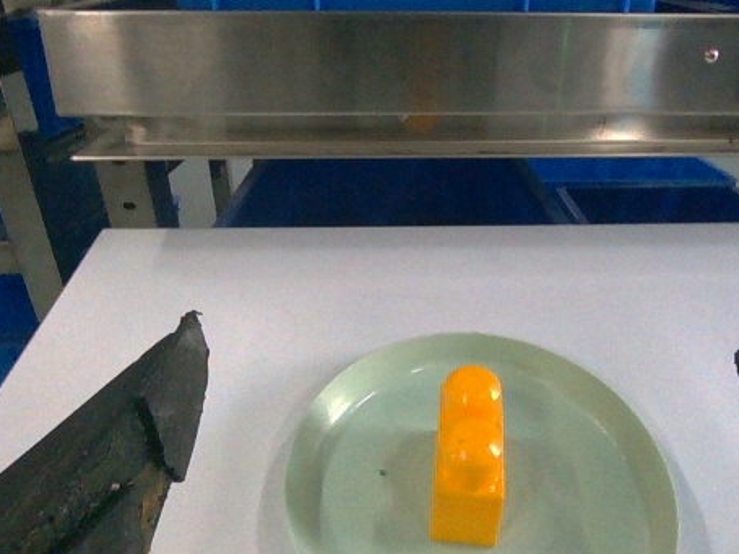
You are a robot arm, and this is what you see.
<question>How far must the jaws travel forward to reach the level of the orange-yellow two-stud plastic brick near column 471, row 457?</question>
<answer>11.0 cm</answer>
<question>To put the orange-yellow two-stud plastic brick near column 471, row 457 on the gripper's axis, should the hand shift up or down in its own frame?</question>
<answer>down</answer>
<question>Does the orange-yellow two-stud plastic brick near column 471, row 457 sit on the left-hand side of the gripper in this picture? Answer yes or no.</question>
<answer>no</answer>
